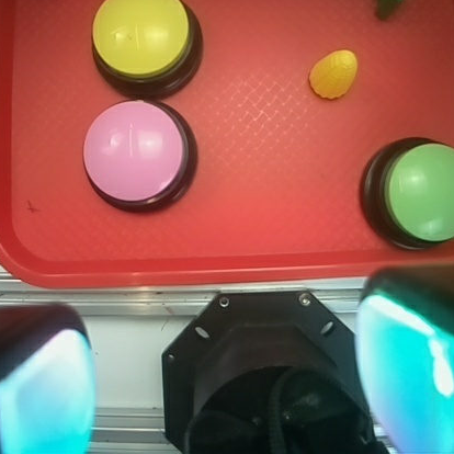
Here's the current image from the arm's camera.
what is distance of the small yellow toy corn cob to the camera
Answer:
26.5 cm
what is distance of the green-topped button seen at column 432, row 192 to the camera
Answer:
25.2 cm
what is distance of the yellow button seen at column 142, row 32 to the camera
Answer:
25.5 cm
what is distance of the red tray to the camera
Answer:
28.6 cm
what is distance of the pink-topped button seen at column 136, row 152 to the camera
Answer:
25.2 cm
